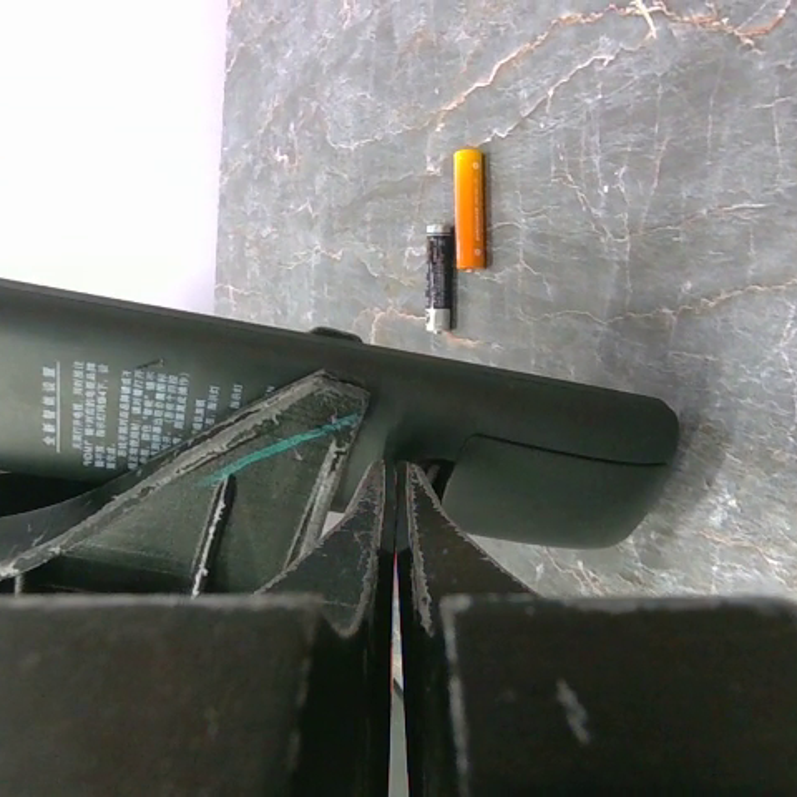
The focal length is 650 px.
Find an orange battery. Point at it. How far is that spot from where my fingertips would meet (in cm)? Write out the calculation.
Where the fingertips would meet: pixel (394, 479), depth ≈ 14.9 cm
Orange battery: pixel (467, 158), depth ≈ 23.3 cm
Ahead = object depth - fingertip depth = 23.3 - 14.9 = 8.4 cm
Right of the fingertips ≈ 2.5 cm
Down from the fingertips ≈ -10.5 cm
Distance = √(ahead² + right² + down²) = √(8.4² + 2.5² + (-10.5)²) = 13.7 cm
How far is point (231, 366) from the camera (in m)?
0.139
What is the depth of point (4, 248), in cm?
50.7
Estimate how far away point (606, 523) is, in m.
0.170
